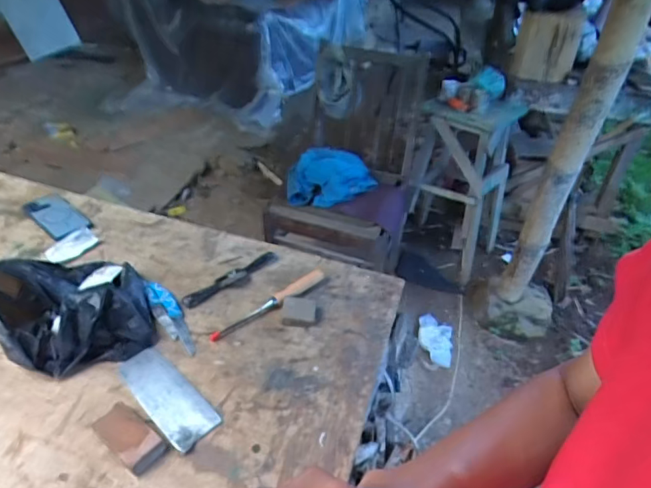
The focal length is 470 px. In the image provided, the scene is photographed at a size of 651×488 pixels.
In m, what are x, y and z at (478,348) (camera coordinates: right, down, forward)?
(0.605, 0.414, 1.846)

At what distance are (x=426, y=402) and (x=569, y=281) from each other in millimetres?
1006

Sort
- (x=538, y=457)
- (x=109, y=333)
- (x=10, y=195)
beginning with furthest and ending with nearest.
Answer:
(x=10, y=195) → (x=109, y=333) → (x=538, y=457)

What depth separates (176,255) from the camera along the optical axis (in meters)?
0.95

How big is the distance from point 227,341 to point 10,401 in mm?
320

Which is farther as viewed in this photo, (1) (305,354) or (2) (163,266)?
(2) (163,266)

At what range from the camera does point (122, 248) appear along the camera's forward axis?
3.142 feet

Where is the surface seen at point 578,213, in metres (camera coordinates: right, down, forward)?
(1.278, -0.153, 2.354)

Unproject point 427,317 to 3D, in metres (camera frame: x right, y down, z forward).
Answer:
(0.421, 0.302, 1.918)

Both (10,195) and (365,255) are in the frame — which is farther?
(365,255)

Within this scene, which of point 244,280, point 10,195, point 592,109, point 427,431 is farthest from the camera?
point 427,431

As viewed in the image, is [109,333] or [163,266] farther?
[163,266]

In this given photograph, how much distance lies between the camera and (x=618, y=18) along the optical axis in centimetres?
125.2

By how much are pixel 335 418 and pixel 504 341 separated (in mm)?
1389

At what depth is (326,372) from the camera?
742mm

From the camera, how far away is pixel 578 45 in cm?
204.6

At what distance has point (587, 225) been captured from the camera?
2374 mm

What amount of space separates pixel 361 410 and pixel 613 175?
2117mm

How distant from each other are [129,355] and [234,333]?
16.6cm

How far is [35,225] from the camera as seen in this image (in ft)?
3.27

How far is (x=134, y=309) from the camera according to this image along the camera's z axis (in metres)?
0.75

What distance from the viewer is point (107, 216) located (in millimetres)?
1032

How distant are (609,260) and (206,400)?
2256mm
